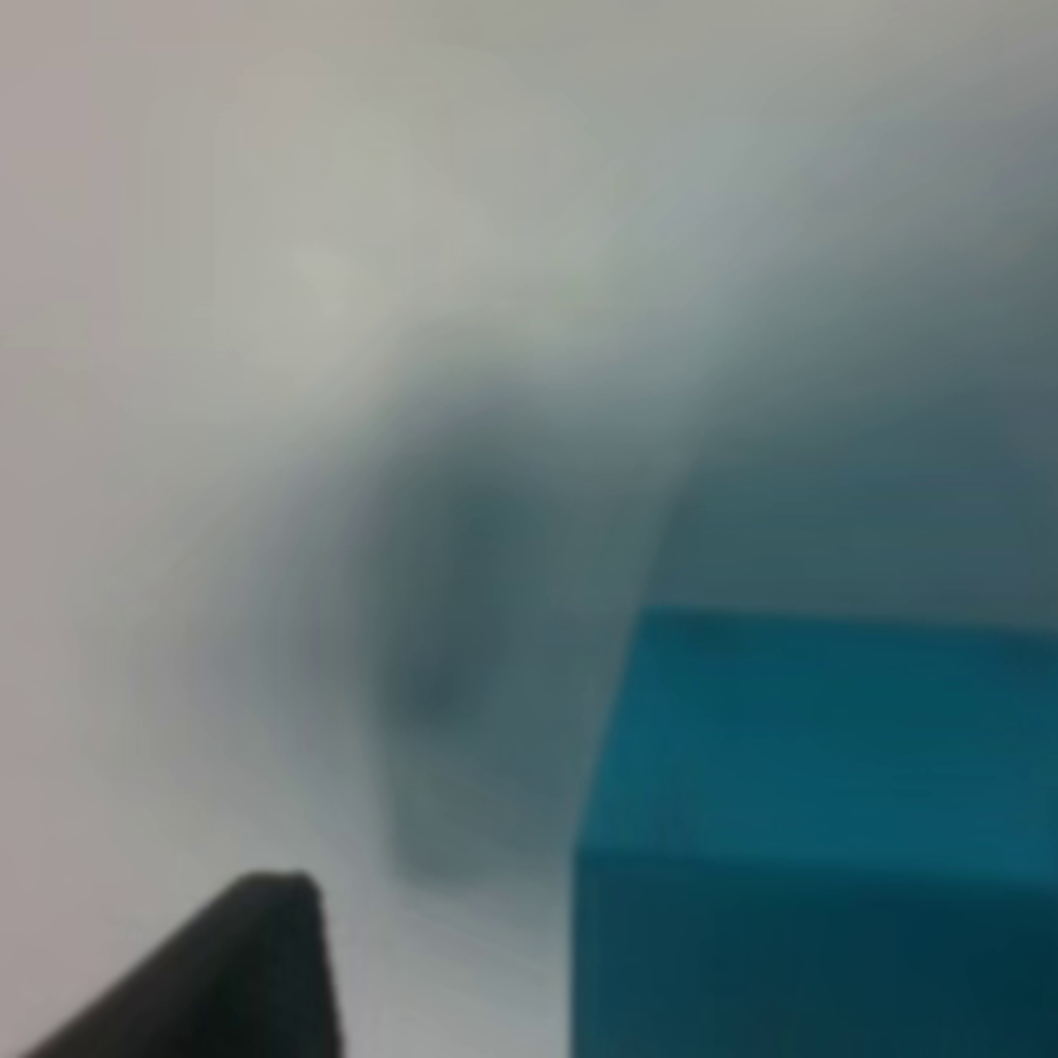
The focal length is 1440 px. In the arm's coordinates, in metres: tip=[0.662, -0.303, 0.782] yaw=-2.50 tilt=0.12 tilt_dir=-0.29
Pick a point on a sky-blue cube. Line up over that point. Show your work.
Sky-blue cube: at (878, 864)
Going straight down, the gripper lands at: (734, 928)
Gap right in the picture ~ 0.010 m
Gap up in the picture ~ 0.018 m
Picture right, in the arm's axes = (cos(yaw), sin(yaw)) = (cos(-2.50), sin(-2.50)) = (-0.801, -0.598)
Picture up, in the arm's axes = (-sin(yaw), cos(yaw)) = (0.598, -0.801)
Move = gap right * picture right + gap up * picture up = 0.010 * (-0.801, -0.598) + 0.018 * (0.598, -0.801) = (0.003, -0.020) m
New position = tip + move = (0.662, -0.303) + (0.003, -0.020) = (0.665, -0.323) m
Length of the move = sqrt(0.003**2 + (-0.020)**2) = 0.02022 m
Lined up before moving (within 0.02 m)? 0.02022 >= 0.02, so no
